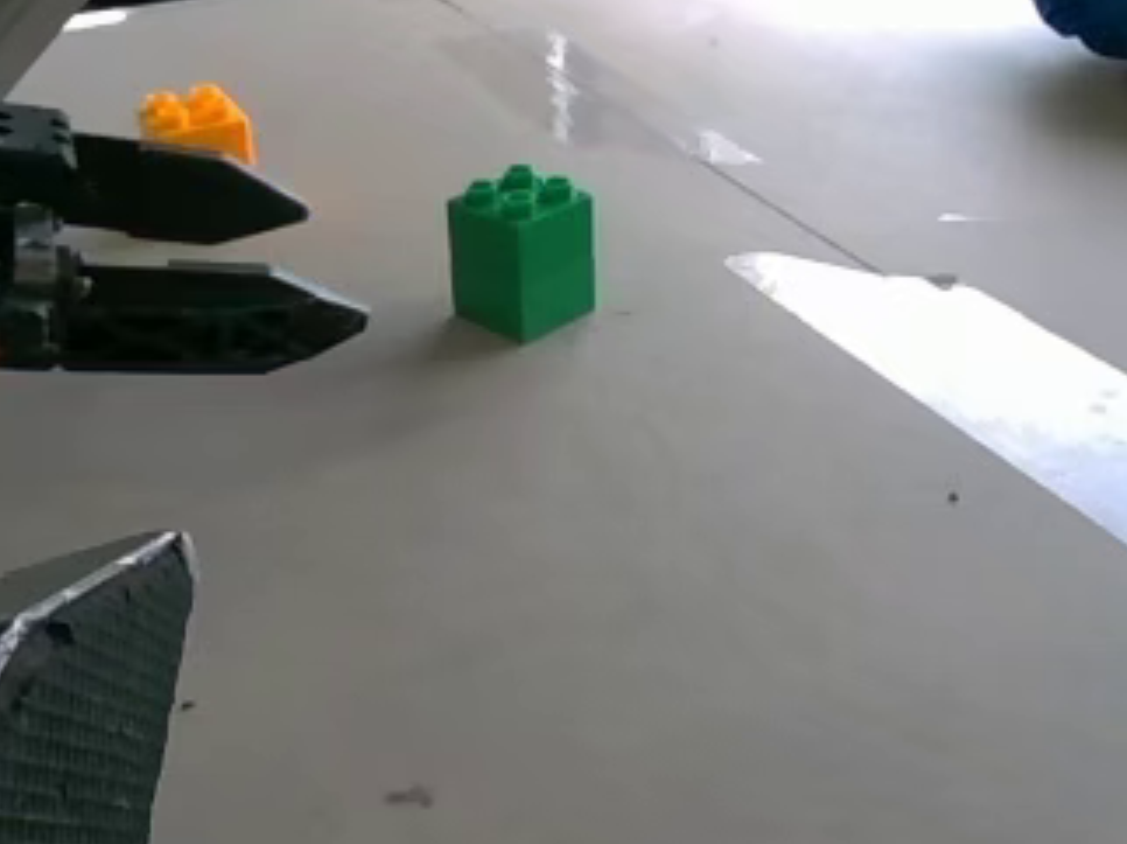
The real-world width of the green cube @ 523,232 is close to 4cm.
